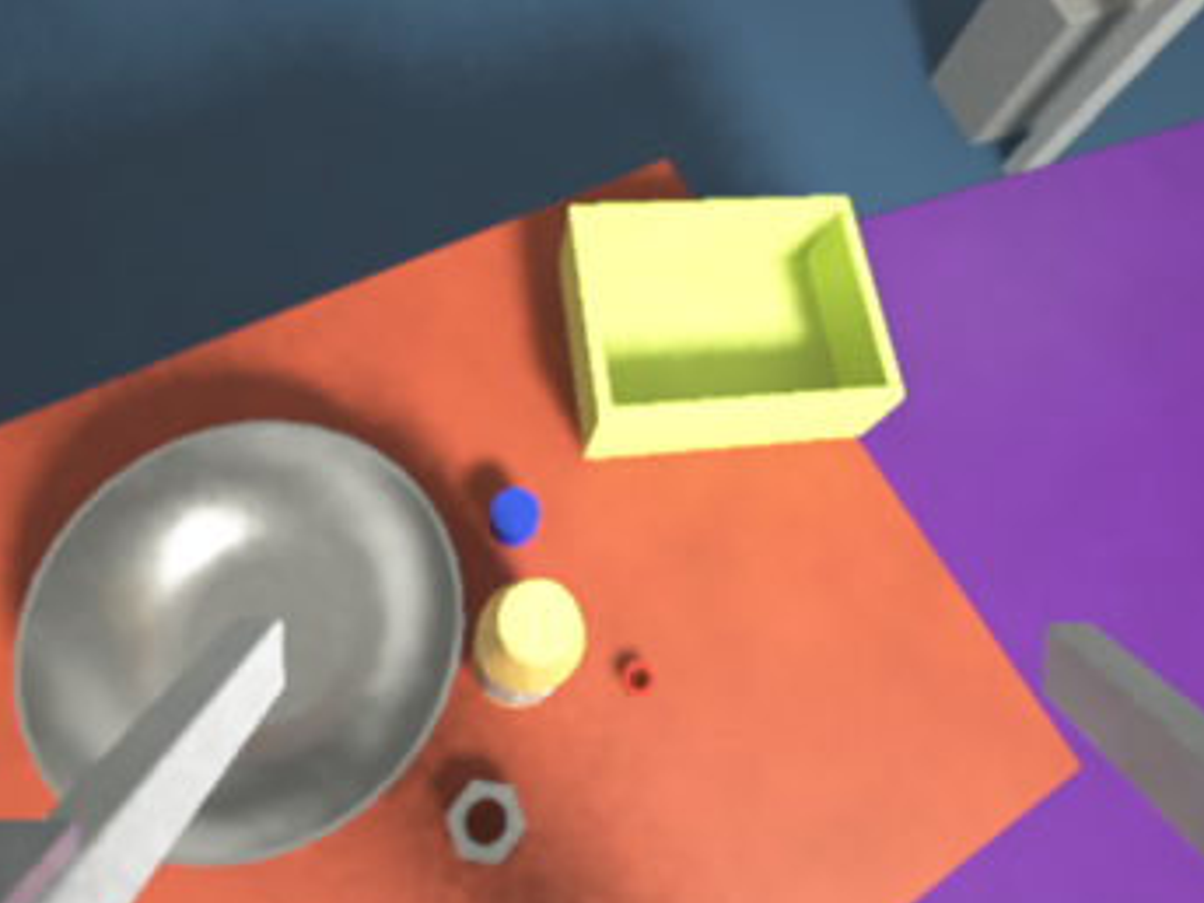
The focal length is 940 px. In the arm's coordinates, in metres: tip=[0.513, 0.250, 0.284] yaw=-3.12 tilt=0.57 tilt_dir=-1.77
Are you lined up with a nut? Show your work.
Nut: pixel (502, 841)
Going straight down, the gripper lands at: (510, 745)
Error right in the image ≈ -0.003 m
Error up in the image ≈ -0.041 m
Image right, in the arm's axes = (cos(yaw), sin(yaw)) = (cos(-3.12), sin(-3.12)) = (-1.000, -0.022)
Image up, in the arm's axes = (-sin(yaw), cos(yaw)) = (0.022, -1.000)
Move = error right · image right + error up · image up = -0.003 · (-1.000, -0.022) + (-0.041) · (0.022, -1.000) = (0.002, 0.041) m
New position = tip + move = (0.513, 0.250) + (0.002, 0.041) = (0.515, 0.291) m
Length of the move = √(0.002² + 0.041²) = 0.041 m
Lined up (within 0.02 m)? 0.041 ≥ 0.02, so no
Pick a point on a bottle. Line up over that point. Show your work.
Bottle: pixel (530, 638)
Going straight down, the gripper lands at: (510, 745)
Error right in the image ≈ -0.002 m
Error up in the image ≈ 0.033 m
Image right, in the arm's axes = (cos(yaw), sin(yaw)) = (cos(-3.12), sin(-3.12)) = (-1.000, -0.022)
Image up, in the arm's axes = (-sin(yaw), cos(yaw)) = (0.022, -1.000)
Move = error right · image right + error up · image up = -0.002 · (-1.000, -0.022) + 0.033 · (0.022, -1.000) = (0.003, -0.033) m
New position = tip + move = (0.513, 0.250) + (0.003, -0.033) = (0.516, 0.217) m
Length of the move = √(0.003² + (-0.033)²) = 0.033 m
Lined up already (within 0.02 m)? 0.033 ≥ 0.02, so no
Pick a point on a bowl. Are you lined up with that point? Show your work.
Bowl: pixel (215, 561)
Going straight down, the gripper lands at: (510, 745)
Error right in the image ≈ -0.154 m
Error up in the image ≈ 0.083 m
Image right, in the arm's axes = (cos(yaw), sin(yaw)) = (cos(-3.12), sin(-3.12)) = (-1.000, -0.022)
Image up, in the arm's axes = (-sin(yaw), cos(yaw)) = (0.022, -1.000)
Move = error right · image right + error up · image up = -0.154 · (-1.000, -0.022) + 0.083 · (0.022, -1.000) = (0.156, -0.080) m
New position = tip + move = (0.513, 0.250) + (0.156, -0.080) = (0.669, 0.170) m
Length of the move = √(0.156² + (-0.080)²) = 0.175 m
Lined up (within 0.02 m)? 0.175 ≥ 0.02, so no
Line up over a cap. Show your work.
Cap: pixel (512, 516)
Going straight down, the gripper lands at: (510, 745)
Error right in the image ≈ -0.006 m
Error up in the image ≈ 0.108 m
Image right, in the arm's axes = (cos(yaw), sin(yaw)) = (cos(-3.12), sin(-3.12)) = (-1.000, -0.022)
Image up, in the arm's axes = (-sin(yaw), cos(yaw)) = (0.022, -1.000)
Move = error right · image right + error up · image up = -0.006 · (-1.000, -0.022) + 0.108 · (0.022, -1.000) = (0.008, -0.108) m
New position = tip + move = (0.513, 0.250) + (0.008, -0.108) = (0.521, 0.142) m
Length of the move = √(0.008² + (-0.108)²) = 0.108 m
Lined up already (within 0.02 m)? 0.108 ≥ 0.02, so no
